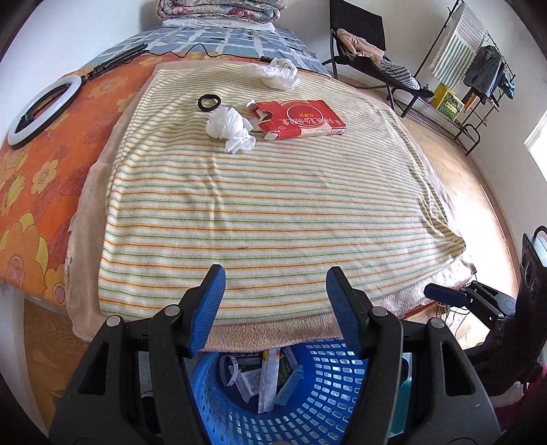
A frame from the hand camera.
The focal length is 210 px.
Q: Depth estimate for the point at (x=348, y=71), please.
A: Approximately 145.0 centimetres.
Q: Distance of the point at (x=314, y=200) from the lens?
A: Approximately 23.3 centimetres.
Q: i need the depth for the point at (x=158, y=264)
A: Approximately 15.6 centimetres.
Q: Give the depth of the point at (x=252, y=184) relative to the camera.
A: Approximately 22.2 centimetres.
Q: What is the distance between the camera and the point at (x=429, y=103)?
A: Approximately 138.5 centimetres.
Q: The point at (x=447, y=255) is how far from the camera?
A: Approximately 26.2 centimetres.
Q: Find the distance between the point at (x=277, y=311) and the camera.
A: Approximately 16.4 centimetres.
